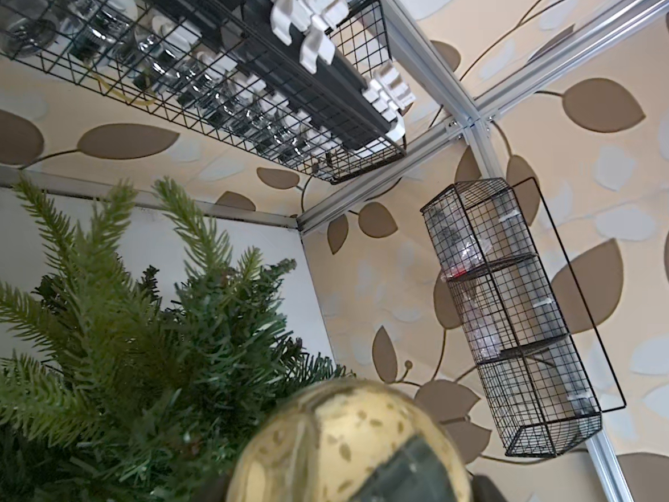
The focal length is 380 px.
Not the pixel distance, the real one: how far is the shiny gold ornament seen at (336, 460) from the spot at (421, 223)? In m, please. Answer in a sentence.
The estimated distance from the spot at (421, 223) to the shiny gold ornament seen at (336, 460) is 0.71m.

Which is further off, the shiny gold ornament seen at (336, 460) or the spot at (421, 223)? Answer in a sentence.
Comparing how far the shiny gold ornament seen at (336, 460) and the spot at (421, 223) are from the camera, the farther is the spot at (421, 223).

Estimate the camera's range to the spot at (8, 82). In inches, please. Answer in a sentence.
The distance between the lens and the spot at (8, 82) is 15in.

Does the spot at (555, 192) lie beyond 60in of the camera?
nope

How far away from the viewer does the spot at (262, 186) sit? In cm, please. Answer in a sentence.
The depth of the spot at (262, 186) is 71cm.

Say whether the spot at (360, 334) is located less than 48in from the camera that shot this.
yep

